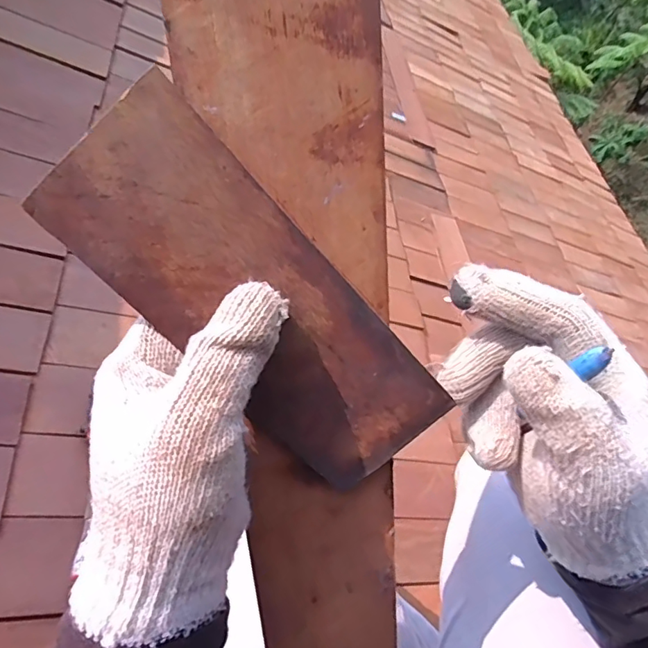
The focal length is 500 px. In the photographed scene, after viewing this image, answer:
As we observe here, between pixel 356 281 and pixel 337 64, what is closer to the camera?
pixel 337 64

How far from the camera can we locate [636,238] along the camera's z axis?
1850mm

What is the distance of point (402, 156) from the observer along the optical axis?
1283 mm

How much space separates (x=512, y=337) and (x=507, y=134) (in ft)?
5.780

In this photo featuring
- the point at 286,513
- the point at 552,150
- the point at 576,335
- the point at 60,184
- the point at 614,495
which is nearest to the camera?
the point at 60,184

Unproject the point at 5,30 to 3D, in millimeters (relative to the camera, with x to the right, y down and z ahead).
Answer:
(-517, -478, 819)

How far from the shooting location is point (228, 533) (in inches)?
8.72

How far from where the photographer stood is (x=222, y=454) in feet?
0.637

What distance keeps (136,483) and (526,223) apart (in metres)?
1.425

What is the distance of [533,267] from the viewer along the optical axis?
1285mm

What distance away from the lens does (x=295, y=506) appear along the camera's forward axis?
0.259 m

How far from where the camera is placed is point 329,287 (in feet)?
0.718

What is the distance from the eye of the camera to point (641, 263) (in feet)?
5.694

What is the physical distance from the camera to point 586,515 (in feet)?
0.723

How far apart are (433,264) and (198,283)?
916 millimetres

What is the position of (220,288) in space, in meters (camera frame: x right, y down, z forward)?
(-0.043, -0.015, 0.212)

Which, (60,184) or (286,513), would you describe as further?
(286,513)

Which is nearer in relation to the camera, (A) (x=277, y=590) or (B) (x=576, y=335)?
(B) (x=576, y=335)

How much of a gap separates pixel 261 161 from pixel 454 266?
3.076 feet

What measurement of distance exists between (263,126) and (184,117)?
30 millimetres

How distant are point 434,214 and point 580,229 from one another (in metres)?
0.695

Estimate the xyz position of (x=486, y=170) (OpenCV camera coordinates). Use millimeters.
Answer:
(484, -457, 1499)

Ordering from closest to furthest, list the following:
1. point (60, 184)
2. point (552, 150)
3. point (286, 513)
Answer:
point (60, 184)
point (286, 513)
point (552, 150)
